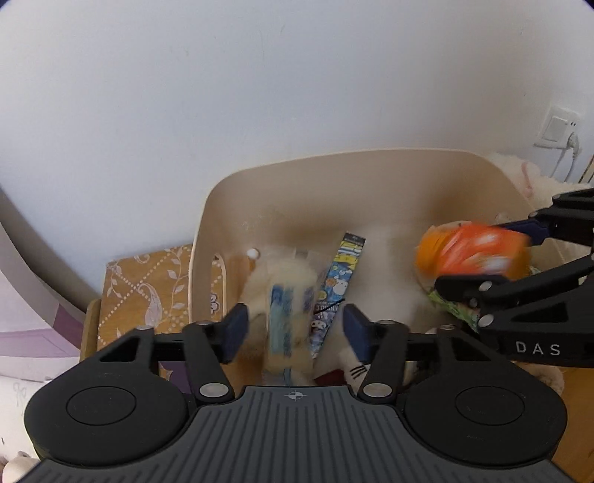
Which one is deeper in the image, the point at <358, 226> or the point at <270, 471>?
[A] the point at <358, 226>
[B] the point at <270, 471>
[A]

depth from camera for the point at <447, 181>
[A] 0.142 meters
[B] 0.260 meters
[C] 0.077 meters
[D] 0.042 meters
[B]

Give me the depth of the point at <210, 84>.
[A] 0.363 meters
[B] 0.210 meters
[B]

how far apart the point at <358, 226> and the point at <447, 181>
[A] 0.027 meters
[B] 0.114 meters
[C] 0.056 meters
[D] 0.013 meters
[B]

